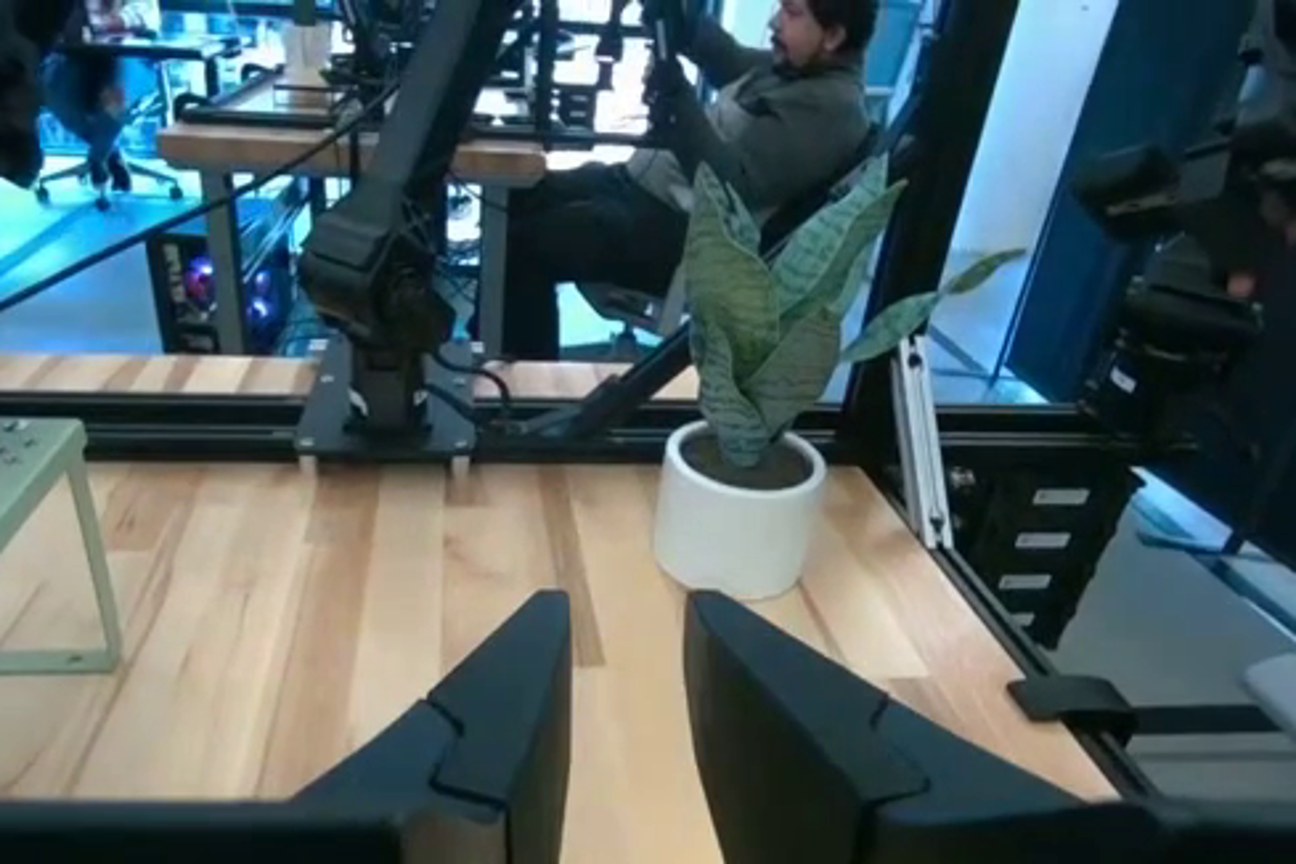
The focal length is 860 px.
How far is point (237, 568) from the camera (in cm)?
50.8
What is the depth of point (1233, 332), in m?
0.62
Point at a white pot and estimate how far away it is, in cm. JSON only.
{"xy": [735, 531], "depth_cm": 48.7}
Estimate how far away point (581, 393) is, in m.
0.74
